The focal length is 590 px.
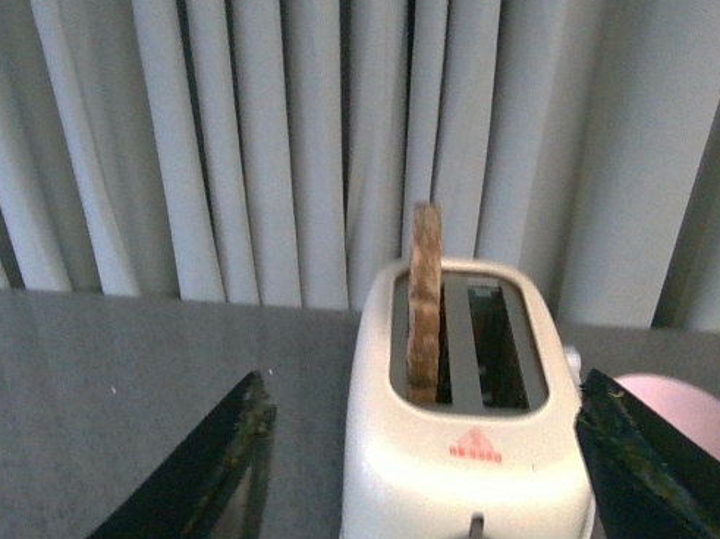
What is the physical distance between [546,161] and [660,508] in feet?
1.73

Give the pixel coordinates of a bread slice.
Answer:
[427, 290]

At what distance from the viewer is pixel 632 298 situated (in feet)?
2.04

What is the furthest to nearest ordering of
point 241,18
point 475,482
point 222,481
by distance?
point 241,18 → point 475,482 → point 222,481

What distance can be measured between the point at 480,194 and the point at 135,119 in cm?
34.1

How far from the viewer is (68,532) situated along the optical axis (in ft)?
1.38

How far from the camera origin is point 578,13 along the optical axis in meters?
0.49

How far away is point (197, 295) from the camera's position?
2.104 feet

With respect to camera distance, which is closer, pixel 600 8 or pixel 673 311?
pixel 600 8

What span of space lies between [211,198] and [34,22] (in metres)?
0.22

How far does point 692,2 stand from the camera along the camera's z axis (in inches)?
18.00

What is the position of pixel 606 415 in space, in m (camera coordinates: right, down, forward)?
(0.037, 0.022, 0.087)

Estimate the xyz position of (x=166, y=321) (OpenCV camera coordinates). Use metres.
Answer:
(-0.214, 0.057, 0.648)

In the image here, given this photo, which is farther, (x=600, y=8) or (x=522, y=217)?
(x=522, y=217)

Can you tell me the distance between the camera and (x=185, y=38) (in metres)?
0.52

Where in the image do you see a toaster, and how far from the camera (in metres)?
(464, 482), 0.269 metres

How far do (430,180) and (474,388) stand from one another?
260 millimetres

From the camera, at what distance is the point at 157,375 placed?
569mm

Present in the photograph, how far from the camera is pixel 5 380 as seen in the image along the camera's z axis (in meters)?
0.56
